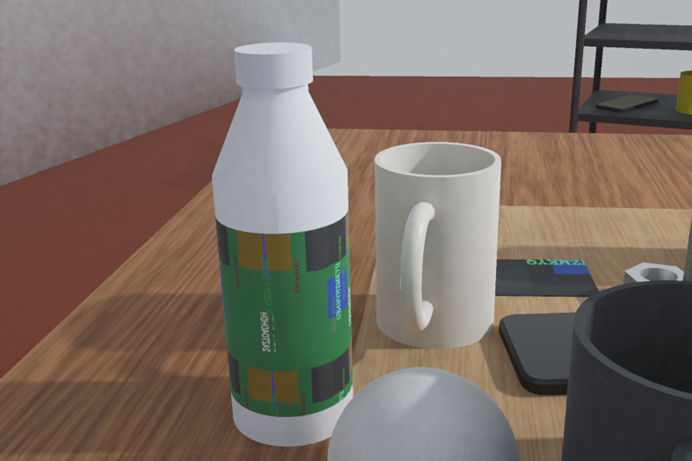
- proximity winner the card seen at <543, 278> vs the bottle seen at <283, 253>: bottle
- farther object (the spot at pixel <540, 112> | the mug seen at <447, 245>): spot at pixel <540, 112>
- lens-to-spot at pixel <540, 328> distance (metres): 0.423
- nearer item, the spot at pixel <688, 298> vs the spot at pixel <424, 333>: spot at pixel <688, 298>
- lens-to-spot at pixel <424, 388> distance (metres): 0.265
